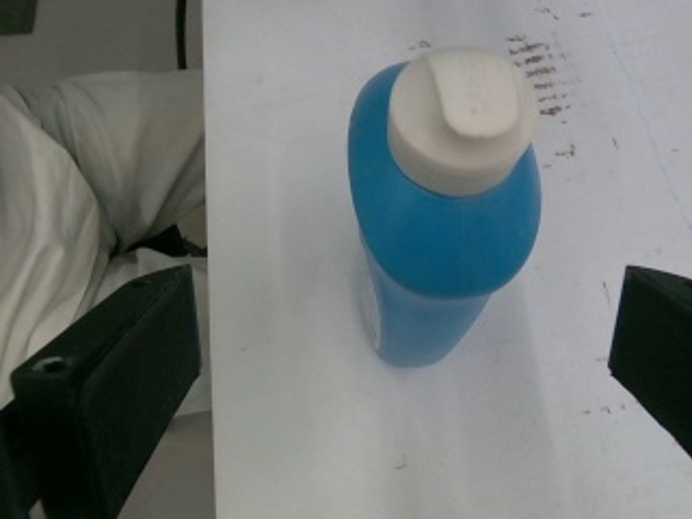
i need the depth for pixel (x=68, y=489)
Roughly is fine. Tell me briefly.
Pixel (x=68, y=489) sits 64 millimetres from the camera.
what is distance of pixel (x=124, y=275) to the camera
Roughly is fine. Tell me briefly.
The image puts pixel (x=124, y=275) at a depth of 437 millimetres.
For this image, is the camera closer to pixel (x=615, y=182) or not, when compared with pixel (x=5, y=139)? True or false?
True.
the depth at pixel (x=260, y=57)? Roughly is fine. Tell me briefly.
Looking through the camera, pixel (x=260, y=57) is about 344 millimetres away.
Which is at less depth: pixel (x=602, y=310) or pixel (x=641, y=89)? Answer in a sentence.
Between pixel (x=602, y=310) and pixel (x=641, y=89), the one closer to the camera is pixel (x=602, y=310).
